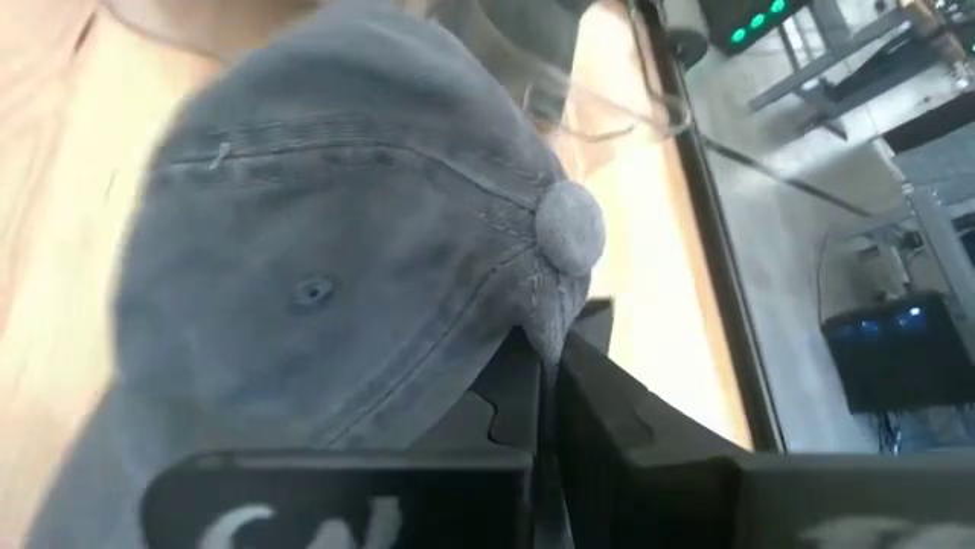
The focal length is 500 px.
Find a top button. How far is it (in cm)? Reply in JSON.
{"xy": [572, 229], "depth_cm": 9.7}
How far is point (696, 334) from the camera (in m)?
0.415
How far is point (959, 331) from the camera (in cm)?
204.1
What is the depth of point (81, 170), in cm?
20.0
